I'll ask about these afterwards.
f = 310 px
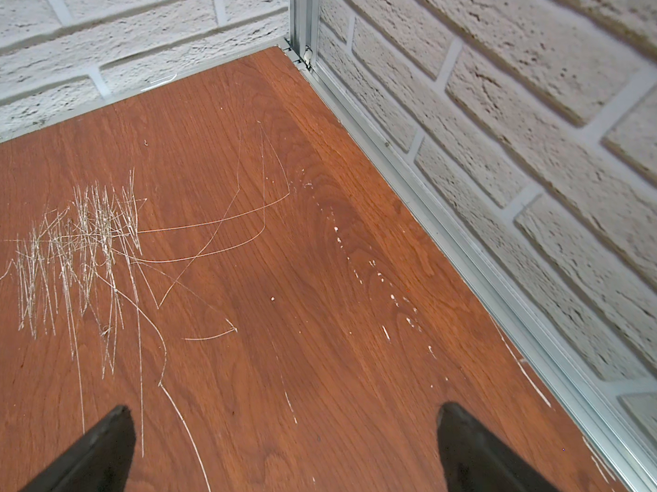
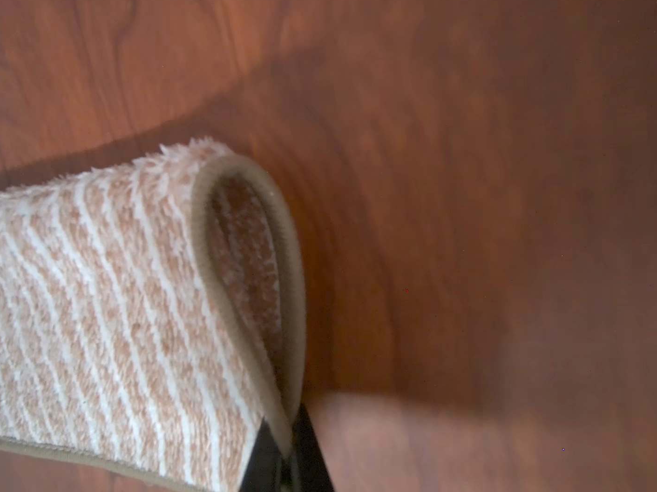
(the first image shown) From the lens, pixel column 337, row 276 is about two hundred seventy-nine millimetres away.
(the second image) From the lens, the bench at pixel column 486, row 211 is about eighty-five millimetres away.
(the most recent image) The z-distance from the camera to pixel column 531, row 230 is eighty-four millimetres.
